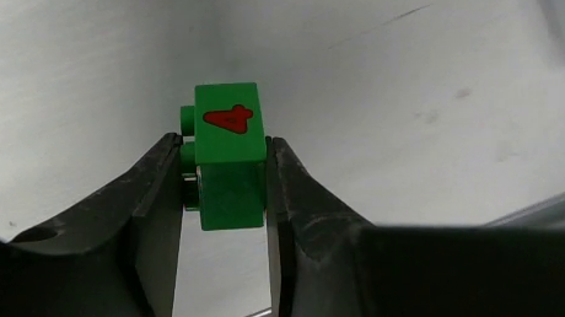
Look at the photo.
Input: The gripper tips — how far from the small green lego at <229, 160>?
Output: Something like 2.2 centimeters.
